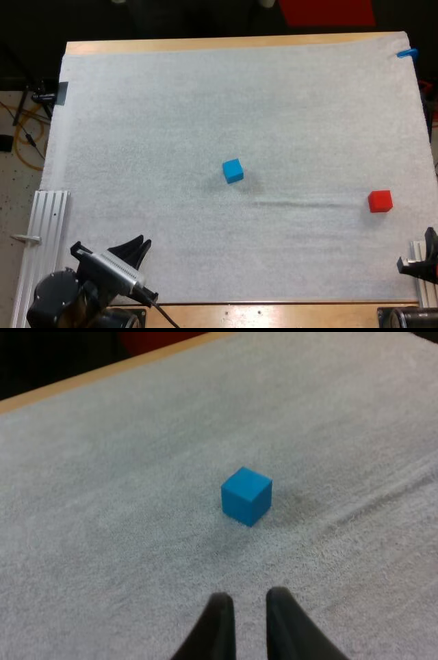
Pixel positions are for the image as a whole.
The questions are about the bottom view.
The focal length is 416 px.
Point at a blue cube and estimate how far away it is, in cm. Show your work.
Pixel: (246, 494)
Opposite edges: (235, 519), (256, 473)
Span in pixels = sqrt((256 - 235)**2 + (519 - 473)**2) = 51 px
Real span ~ 5.0 cm
Depth = focal length * real span / span in pixels = 416 * 5.0 / 51 = 40.8 cm
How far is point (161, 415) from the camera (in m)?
0.530
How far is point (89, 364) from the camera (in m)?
0.630
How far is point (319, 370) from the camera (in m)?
0.575
